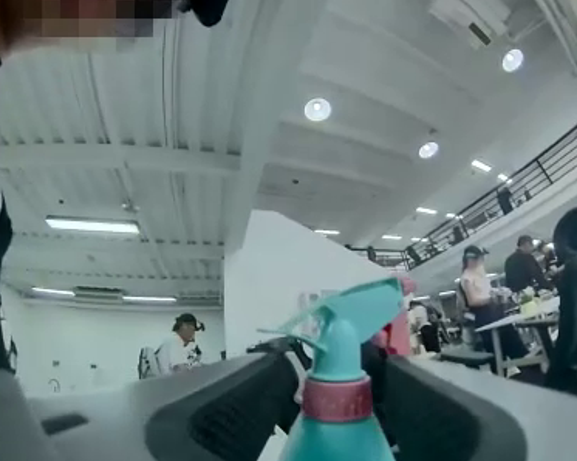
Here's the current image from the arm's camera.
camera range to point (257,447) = 0.073 m
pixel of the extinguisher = no extinguisher in view
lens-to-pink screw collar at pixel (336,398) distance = 0.085 m
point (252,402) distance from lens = 0.074 m
